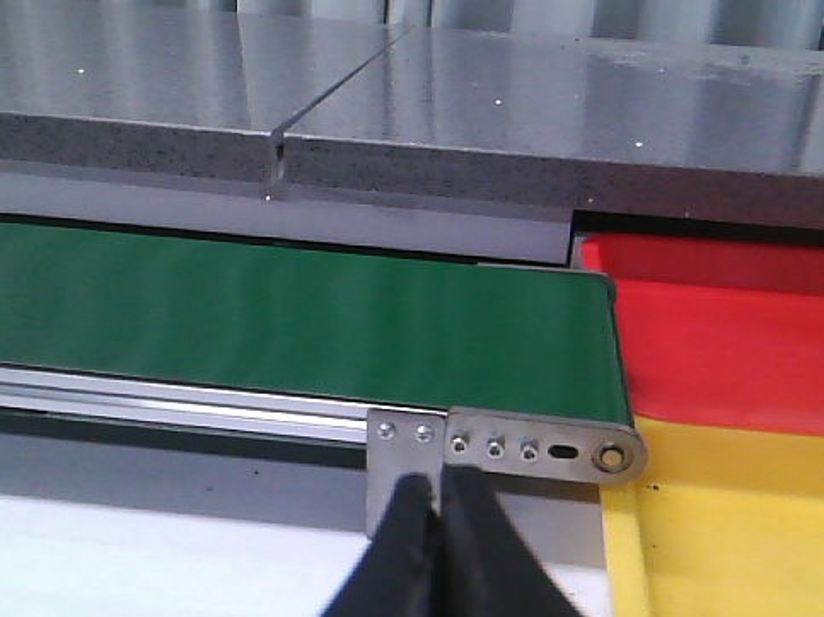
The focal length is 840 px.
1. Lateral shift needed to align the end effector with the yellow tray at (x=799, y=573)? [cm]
right: 15.2 cm
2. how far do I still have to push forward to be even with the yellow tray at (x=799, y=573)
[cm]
20.1 cm
